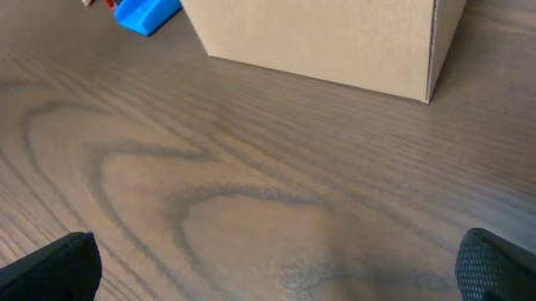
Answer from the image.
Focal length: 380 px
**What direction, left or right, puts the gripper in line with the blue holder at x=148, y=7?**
left

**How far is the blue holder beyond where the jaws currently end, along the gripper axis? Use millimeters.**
329

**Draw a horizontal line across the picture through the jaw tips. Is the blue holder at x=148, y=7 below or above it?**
above

